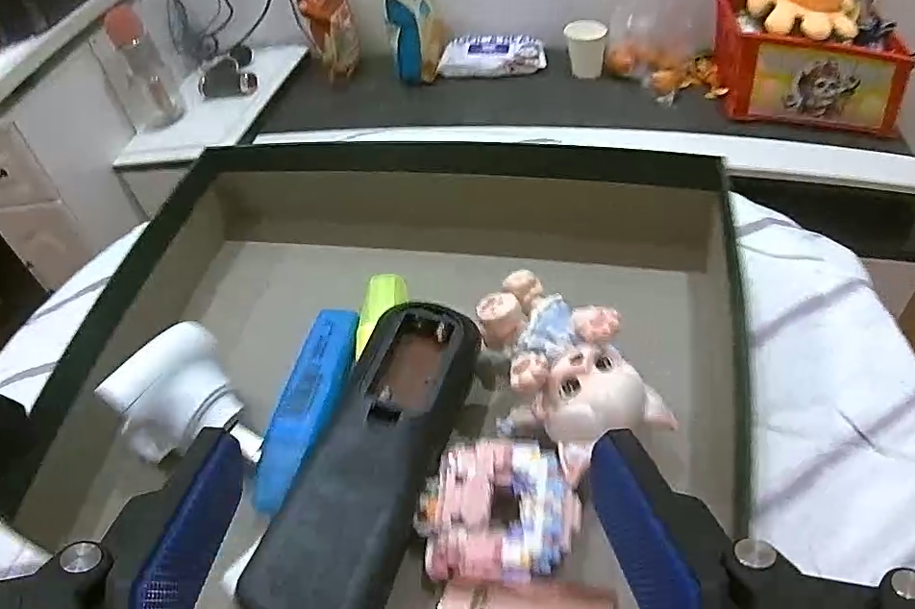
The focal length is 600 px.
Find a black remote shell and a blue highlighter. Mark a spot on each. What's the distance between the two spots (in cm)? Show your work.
Black remote shell: pixel (367, 475), depth ~ 19.6 cm
Blue highlighter: pixel (309, 398), depth ~ 24.4 cm
Offset in the image plane ~ 3.3 cm
Depth offset = 24.4 - 19.6 = 4.8 cm
Straight-line distance = sqrt(offset in the image plane**2 + depth offset**2) = sqrt(3.3**2 + 4.8**2) = 5.8 cm
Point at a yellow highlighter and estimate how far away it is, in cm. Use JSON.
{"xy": [383, 294], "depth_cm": 26.9}
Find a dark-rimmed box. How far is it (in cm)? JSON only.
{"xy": [732, 302], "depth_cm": 20.0}
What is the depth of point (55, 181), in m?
0.923
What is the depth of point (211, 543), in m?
0.095
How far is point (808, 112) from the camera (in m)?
0.765
